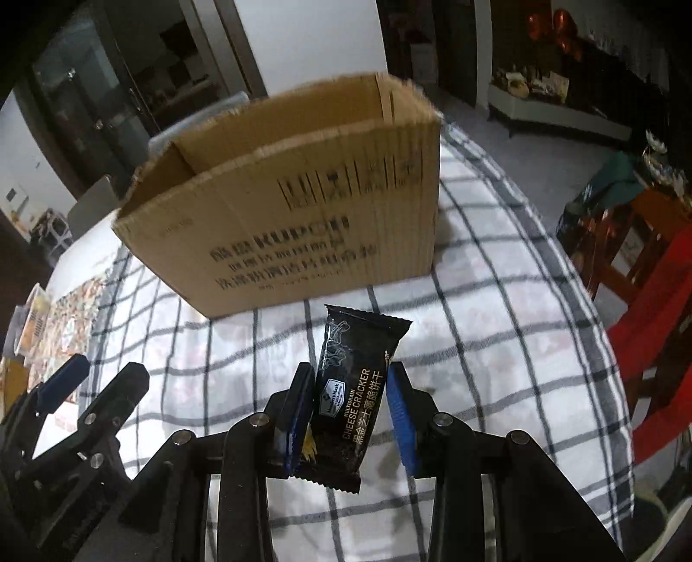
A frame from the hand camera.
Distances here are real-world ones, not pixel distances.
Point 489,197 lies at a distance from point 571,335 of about 7.3 inches.
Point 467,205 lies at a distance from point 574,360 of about 8.0 inches.
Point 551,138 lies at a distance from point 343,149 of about 103.9 inches.
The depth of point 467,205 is 10.8 inches.
